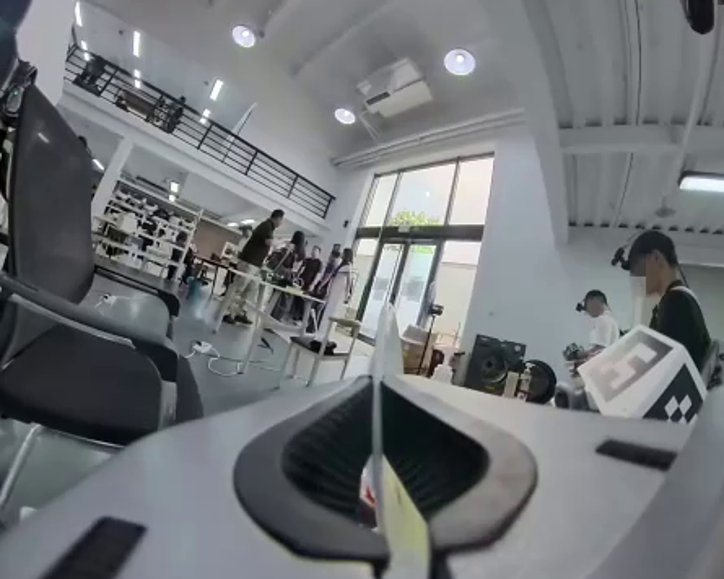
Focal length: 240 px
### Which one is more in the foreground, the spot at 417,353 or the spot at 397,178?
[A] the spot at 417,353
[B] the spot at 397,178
A

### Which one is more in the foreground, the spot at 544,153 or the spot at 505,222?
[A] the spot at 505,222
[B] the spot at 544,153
B

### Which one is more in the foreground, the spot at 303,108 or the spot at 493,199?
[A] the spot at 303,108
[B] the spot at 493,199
B

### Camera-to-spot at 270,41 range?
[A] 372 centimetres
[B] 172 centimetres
A

